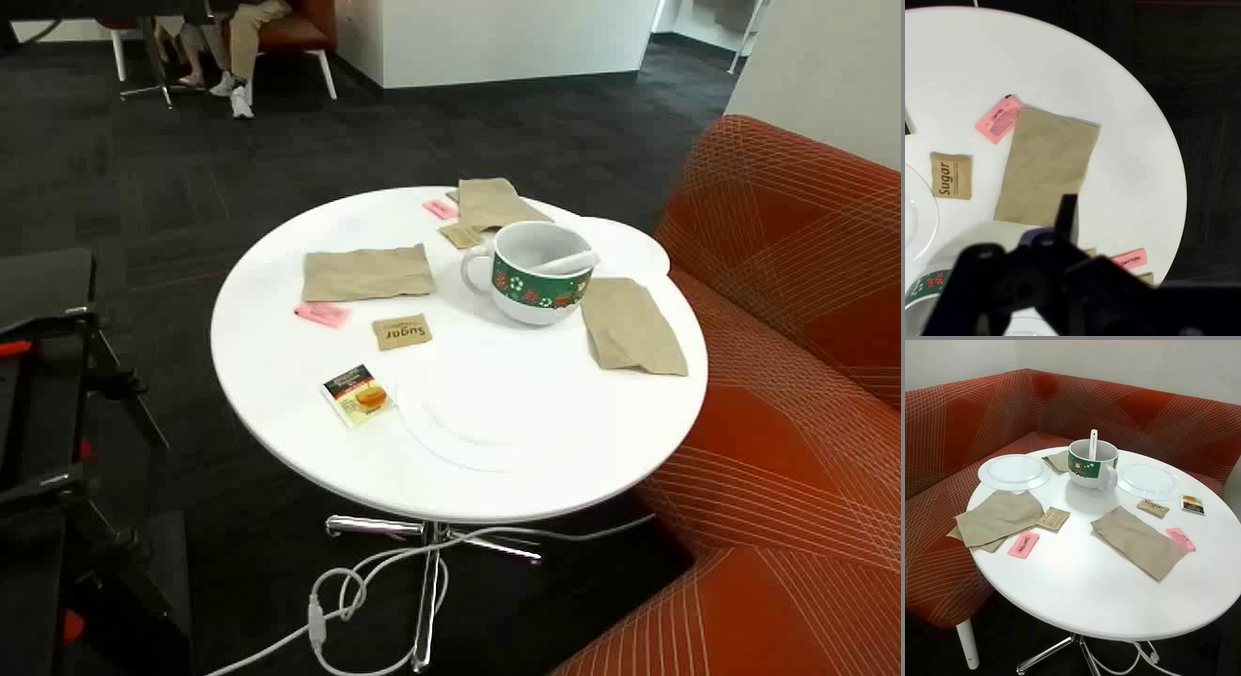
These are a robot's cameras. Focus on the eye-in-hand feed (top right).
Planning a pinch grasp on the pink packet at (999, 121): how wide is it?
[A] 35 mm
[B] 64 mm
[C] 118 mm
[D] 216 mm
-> [A]
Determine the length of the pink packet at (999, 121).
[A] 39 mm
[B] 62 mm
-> [B]
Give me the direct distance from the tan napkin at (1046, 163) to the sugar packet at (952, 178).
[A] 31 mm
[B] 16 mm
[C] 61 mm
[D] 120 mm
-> [D]
